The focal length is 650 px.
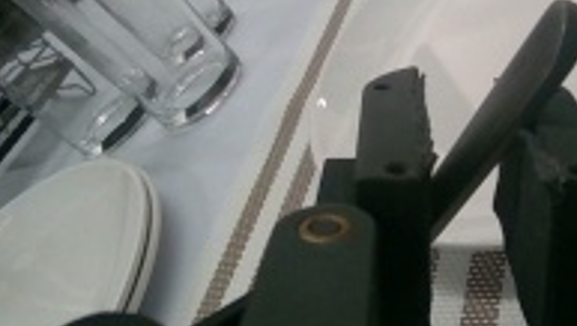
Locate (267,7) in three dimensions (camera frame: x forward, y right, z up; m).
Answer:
(0.415, -0.013, 0.099)

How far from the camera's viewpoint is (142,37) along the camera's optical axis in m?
0.334

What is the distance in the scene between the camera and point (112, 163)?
0.336 meters

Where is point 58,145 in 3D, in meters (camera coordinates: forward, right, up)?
(0.480, -0.154, 0.014)

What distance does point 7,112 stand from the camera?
0.495 metres

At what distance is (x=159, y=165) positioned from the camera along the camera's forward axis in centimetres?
36.0

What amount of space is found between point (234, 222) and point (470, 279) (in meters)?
0.122

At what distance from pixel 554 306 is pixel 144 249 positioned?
0.706ft

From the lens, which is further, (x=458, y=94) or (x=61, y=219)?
(x=61, y=219)

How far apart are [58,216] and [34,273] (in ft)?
0.099

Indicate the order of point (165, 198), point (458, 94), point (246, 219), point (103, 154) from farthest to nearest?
1. point (103, 154)
2. point (165, 198)
3. point (246, 219)
4. point (458, 94)

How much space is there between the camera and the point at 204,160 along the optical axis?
333mm

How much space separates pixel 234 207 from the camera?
28.7cm

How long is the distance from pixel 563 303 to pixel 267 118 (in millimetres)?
251

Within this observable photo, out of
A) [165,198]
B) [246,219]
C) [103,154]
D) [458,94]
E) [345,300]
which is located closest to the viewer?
[345,300]

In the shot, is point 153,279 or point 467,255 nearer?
point 467,255

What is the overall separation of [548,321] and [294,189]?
193 mm

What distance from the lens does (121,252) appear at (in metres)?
0.282

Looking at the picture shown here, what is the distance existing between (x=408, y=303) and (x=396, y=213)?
0.039 ft

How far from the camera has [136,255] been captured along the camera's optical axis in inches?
10.41

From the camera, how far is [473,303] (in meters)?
0.177

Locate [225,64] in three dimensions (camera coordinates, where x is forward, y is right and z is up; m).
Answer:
(0.363, -0.033, 0.054)

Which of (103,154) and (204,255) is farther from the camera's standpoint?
(103,154)
